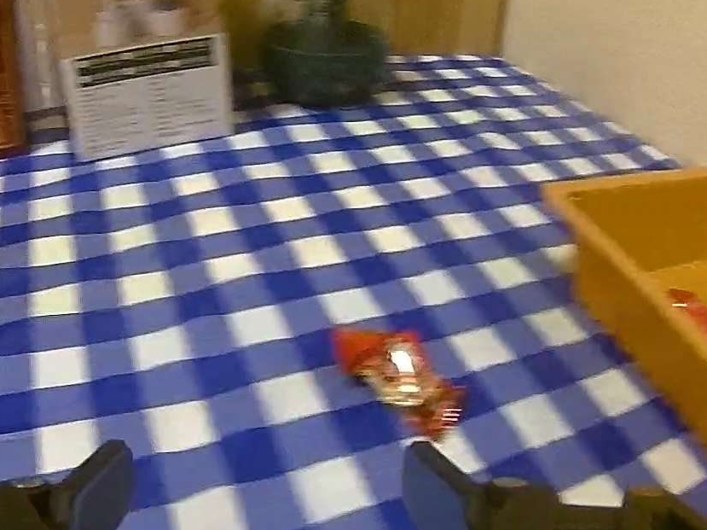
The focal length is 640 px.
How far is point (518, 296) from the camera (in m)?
0.365
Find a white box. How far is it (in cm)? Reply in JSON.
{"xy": [147, 37], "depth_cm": 45.6}
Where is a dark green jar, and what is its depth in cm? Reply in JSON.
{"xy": [326, 23], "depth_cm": 52.5}
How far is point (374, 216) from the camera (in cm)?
43.3
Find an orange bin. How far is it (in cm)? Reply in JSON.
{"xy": [670, 223], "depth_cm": 37.1}
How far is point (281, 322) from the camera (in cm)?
35.0
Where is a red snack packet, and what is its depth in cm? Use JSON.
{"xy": [396, 379], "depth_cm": 29.2}
